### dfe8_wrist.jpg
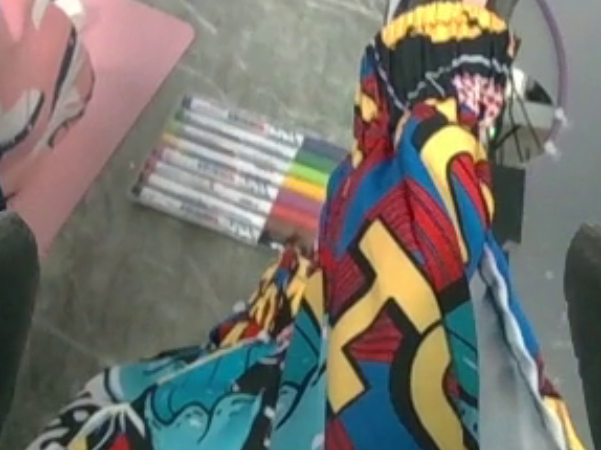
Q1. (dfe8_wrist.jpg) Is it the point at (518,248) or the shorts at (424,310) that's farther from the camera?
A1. It would be the point at (518,248).

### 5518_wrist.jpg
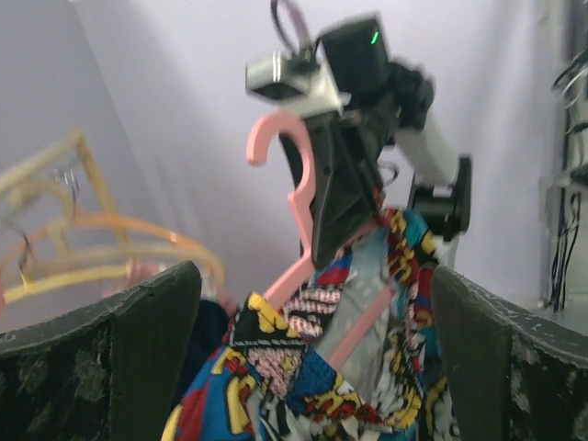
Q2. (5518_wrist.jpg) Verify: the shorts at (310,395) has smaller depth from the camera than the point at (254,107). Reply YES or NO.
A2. YES

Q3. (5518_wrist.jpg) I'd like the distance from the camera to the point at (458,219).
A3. 59.9 cm or so.

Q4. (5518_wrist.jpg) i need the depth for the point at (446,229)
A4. The depth is 61.1 cm.

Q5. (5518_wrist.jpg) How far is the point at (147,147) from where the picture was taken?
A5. 107.0 cm, roughly.

